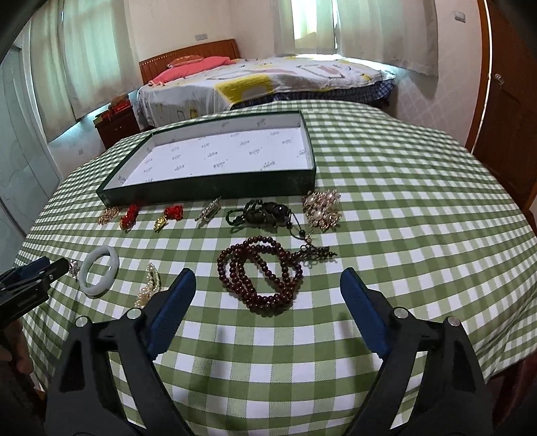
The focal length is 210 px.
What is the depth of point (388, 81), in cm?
109.4
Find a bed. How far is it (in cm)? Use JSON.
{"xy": [268, 76], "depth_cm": 64.3}
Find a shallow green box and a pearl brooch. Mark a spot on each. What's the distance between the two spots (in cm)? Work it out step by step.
Shallow green box: pixel (207, 191), depth ≈ 23.7 cm
Pearl brooch: pixel (322, 207), depth ≈ 20.2 cm
Difference across the image ≈ 12.7 cm
Depth difference = 23.7 - 20.2 = 3.5 cm
Distance = sqrt(difference across the image^2 + depth difference^2) = sqrt(12.7^2 + 3.5^2) = 13.2 cm
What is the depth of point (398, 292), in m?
0.140
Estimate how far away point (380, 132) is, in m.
0.351
